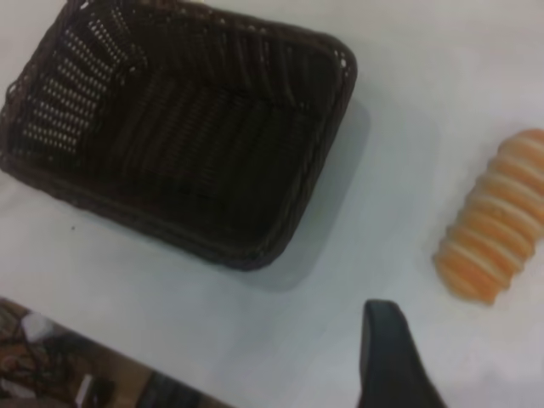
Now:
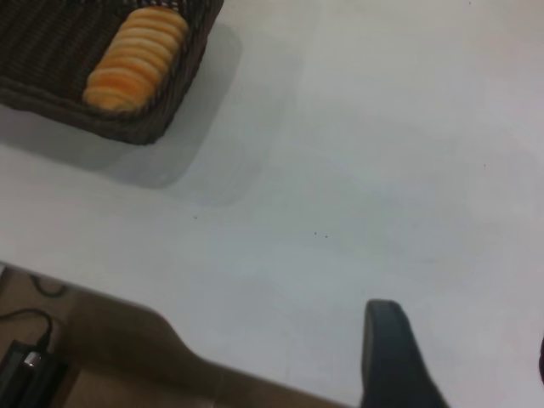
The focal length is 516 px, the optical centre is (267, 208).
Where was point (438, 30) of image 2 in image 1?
out of view
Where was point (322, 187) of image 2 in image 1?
[463, 299]
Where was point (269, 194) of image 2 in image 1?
[401, 305]
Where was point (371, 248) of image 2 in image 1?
[522, 380]
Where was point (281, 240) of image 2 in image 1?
hidden
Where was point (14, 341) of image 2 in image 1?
hidden
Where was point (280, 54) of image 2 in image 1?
[415, 132]
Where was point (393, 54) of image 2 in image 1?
out of view
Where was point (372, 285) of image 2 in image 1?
out of view
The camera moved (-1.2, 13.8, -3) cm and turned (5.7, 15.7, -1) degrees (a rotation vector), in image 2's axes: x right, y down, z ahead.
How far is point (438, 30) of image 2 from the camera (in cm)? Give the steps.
Same point in image 1: out of view, so can't triangulate
Depth ~ 54.4 cm
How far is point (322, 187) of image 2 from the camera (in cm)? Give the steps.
Same point in image 1: (463, 299)
Lens distortion: small
Corrected for the turn = (463, 299) rotated by (-5.7, -15.7, 1) degrees = (314, 348)
Disparity in y = 348 - 187 = 161 px
Pixels from centre = 348 - 208 = 140 px
Depth = (focal length * move down - pixels from centre * move ahead) / disparity = (516 * 13.8 - 140 * (-3)) / 161 = (7120.8 - (-420)) / 161 = 7540.8 / 161 = 46.8 cm
